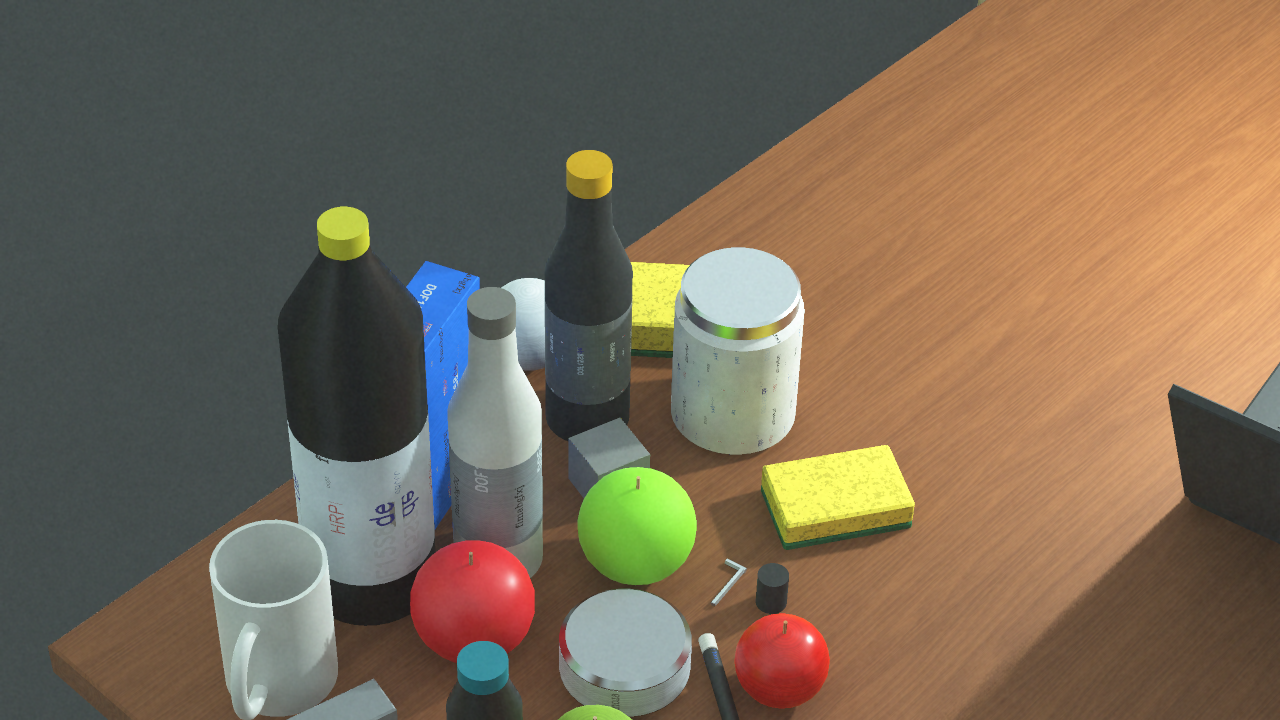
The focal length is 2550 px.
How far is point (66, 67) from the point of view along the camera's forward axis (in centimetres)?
340.8

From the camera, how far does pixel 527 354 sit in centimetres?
181.8

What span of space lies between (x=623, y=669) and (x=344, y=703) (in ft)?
0.58

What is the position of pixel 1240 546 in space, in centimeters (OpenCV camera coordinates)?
(41.0, 12.7, 174.5)

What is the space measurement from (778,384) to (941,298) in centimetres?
22.0

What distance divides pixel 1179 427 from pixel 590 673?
1.343 feet

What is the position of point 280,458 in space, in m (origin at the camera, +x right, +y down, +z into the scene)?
(-0.407, 0.112, 2.894)

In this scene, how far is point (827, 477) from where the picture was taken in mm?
1750

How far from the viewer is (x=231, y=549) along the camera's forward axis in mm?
1599

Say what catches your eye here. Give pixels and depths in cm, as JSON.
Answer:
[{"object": "sponge", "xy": [837, 497], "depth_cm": 173.7}, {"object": "cap", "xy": [772, 588], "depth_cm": 167.5}]

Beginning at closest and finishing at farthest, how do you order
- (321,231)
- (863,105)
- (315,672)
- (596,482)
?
(321,231)
(315,672)
(596,482)
(863,105)

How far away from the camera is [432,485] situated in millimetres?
1711

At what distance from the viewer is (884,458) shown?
1.76 metres

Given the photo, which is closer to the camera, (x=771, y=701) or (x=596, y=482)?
(x=771, y=701)

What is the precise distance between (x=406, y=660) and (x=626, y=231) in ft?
5.17

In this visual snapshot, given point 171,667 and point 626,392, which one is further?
point 626,392

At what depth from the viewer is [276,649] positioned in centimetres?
157.8

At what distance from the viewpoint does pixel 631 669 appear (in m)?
1.61
